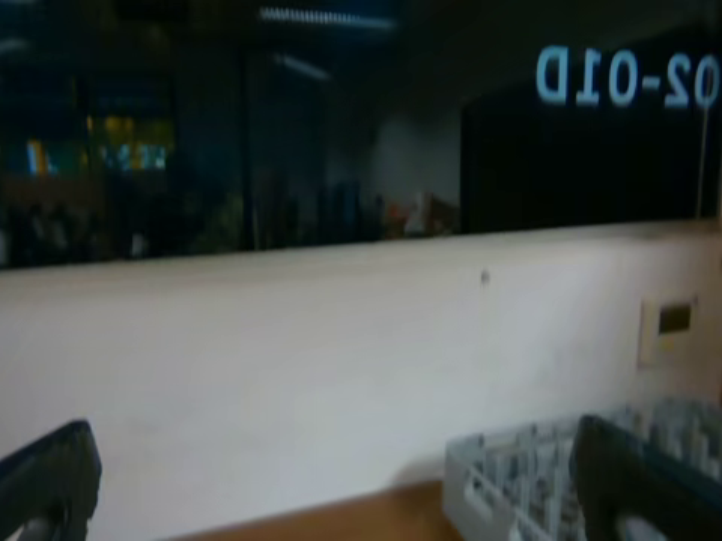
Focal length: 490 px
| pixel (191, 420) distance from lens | 651 millimetres |
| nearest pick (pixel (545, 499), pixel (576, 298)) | pixel (545, 499) |
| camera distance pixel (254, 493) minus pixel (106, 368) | 96 millimetres |
